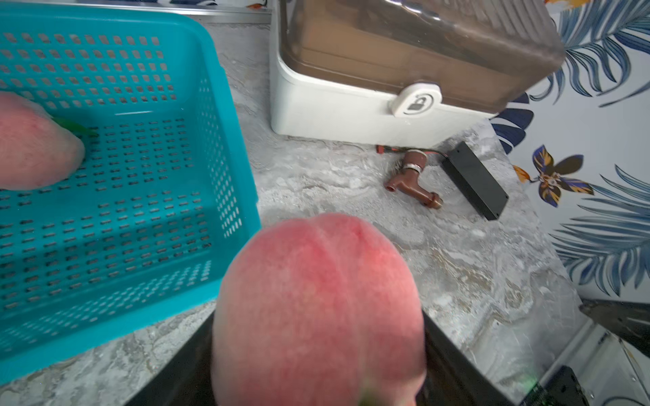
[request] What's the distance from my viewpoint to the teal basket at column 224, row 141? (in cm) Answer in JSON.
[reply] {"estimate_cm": 21.7}
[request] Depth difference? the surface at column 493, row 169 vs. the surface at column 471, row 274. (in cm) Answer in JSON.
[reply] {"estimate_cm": 10.2}
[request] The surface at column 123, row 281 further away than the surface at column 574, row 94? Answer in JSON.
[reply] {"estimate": false}
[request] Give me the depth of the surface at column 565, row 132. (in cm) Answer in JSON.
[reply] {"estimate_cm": 49.1}
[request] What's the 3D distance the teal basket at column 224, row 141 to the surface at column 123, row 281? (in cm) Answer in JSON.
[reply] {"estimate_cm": 17.6}
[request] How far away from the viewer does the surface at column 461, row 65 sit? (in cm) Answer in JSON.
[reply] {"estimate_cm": 24.6}
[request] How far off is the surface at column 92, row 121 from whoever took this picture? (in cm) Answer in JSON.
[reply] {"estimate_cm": 26.9}
